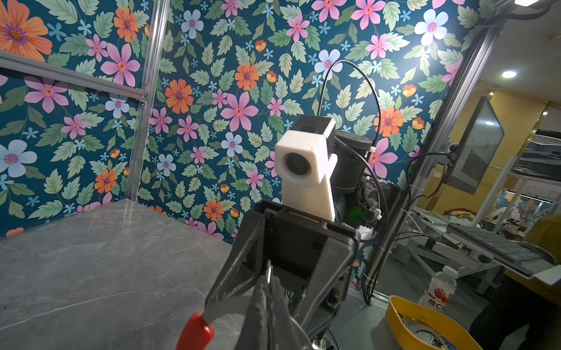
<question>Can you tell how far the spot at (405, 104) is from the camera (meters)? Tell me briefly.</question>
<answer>Around 0.616 metres.</answer>
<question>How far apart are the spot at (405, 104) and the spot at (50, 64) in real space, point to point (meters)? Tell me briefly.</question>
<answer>About 0.975 metres, straight-line.</answer>
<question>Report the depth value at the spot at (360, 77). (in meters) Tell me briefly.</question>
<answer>0.624 metres.</answer>
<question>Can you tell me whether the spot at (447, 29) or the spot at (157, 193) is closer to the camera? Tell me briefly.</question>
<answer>The spot at (447, 29) is in front.</answer>
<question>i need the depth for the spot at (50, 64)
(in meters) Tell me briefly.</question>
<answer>Estimated at 0.475 metres.</answer>
